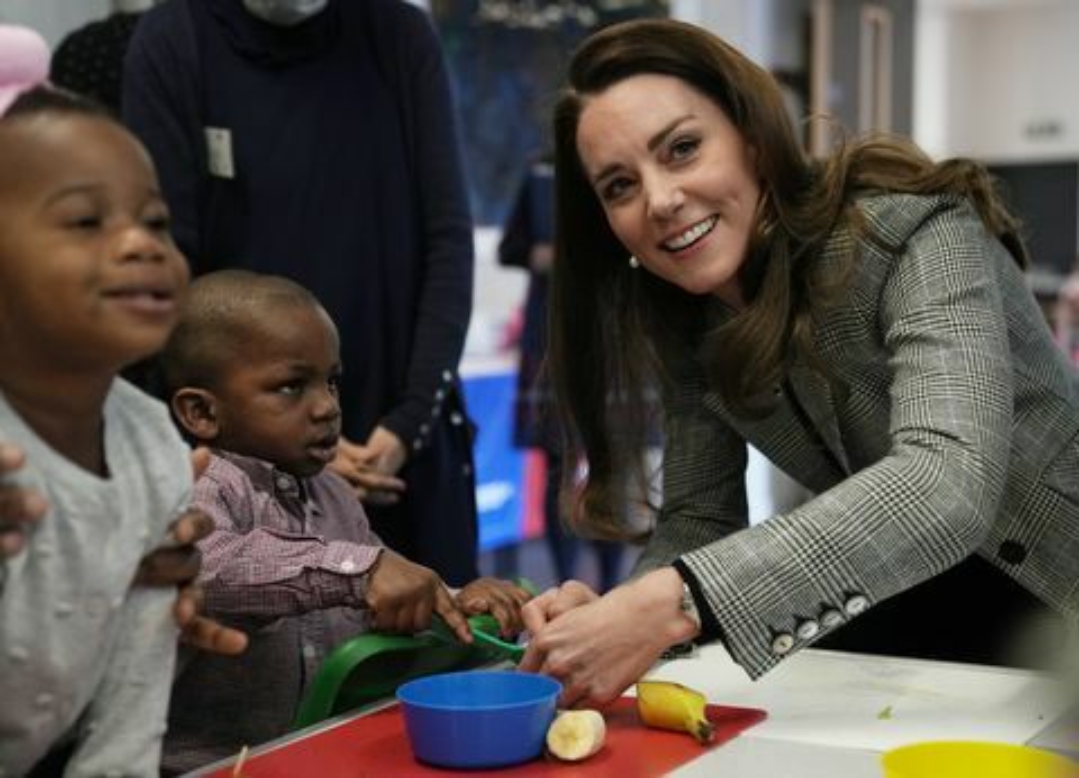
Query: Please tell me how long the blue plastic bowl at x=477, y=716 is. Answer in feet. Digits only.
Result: 0.4
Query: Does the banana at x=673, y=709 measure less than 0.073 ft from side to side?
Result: No
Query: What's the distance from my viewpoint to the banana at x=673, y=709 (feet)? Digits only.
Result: 6.4
